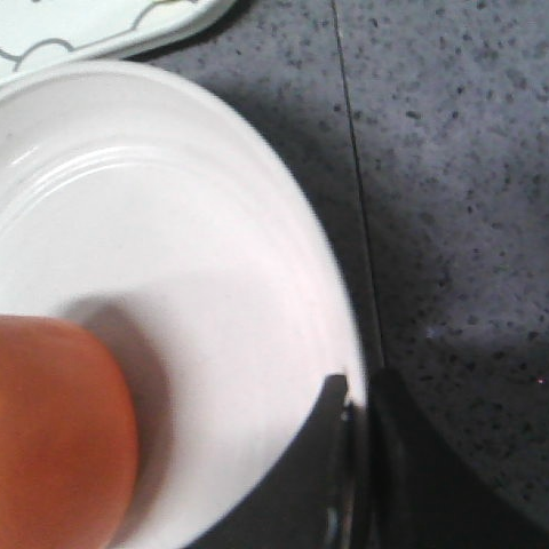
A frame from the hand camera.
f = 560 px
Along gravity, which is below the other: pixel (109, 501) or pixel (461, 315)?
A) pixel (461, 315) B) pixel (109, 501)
A
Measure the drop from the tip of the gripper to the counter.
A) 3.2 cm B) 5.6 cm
A
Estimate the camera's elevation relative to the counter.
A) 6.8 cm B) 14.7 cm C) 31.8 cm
B
